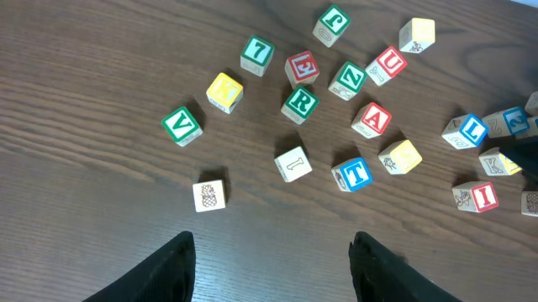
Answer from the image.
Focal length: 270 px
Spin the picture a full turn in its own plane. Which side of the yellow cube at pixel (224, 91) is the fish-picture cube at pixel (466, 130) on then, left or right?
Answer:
right
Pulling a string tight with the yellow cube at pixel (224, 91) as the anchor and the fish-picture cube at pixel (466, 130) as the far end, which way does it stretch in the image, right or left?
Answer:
right
